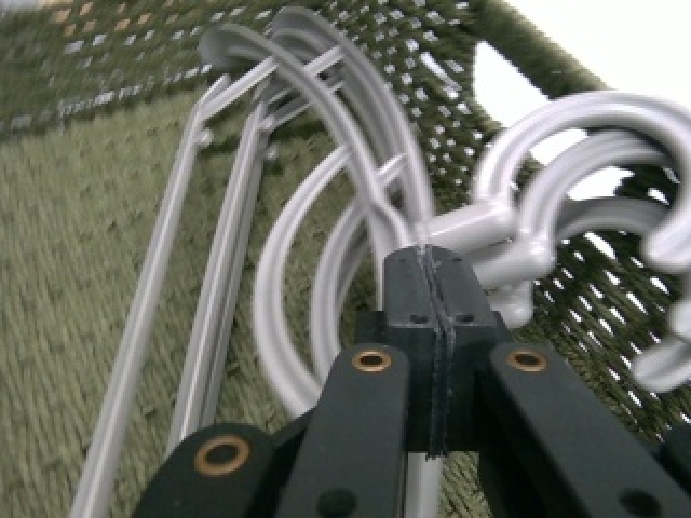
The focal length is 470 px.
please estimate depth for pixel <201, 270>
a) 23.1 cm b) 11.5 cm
a)

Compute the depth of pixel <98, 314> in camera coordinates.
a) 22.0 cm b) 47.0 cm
a)

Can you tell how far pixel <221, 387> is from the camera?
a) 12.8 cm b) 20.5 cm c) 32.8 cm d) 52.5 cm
b)

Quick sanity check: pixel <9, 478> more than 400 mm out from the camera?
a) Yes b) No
b)

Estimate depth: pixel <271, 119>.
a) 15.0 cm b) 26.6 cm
b)

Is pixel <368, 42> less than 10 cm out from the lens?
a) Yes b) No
b)

